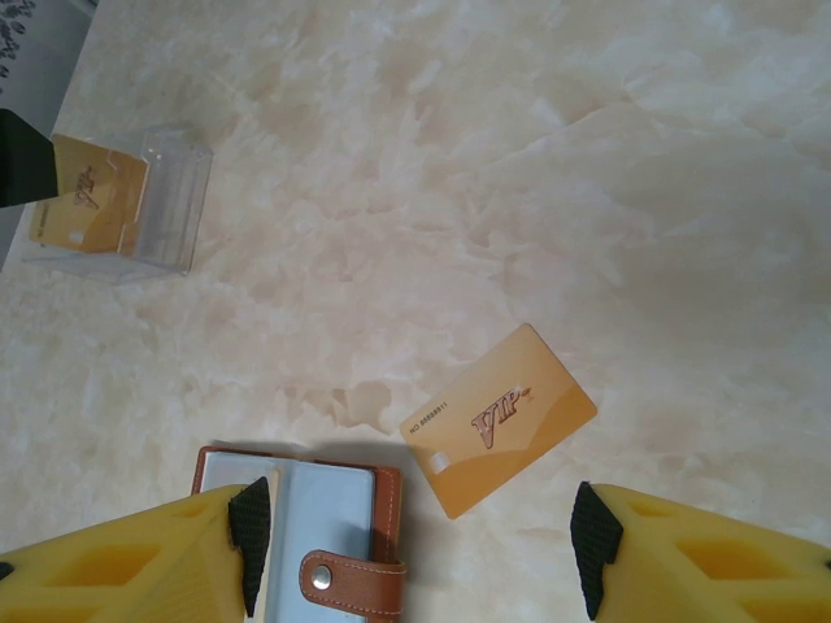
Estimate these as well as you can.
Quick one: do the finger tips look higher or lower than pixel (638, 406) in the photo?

Lower.

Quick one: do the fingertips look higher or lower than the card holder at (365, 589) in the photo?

Higher.

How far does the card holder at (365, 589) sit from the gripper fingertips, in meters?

0.147 meters.

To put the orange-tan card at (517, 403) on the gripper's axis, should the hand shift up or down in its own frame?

Down.

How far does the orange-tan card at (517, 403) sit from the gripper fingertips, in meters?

0.152 meters.

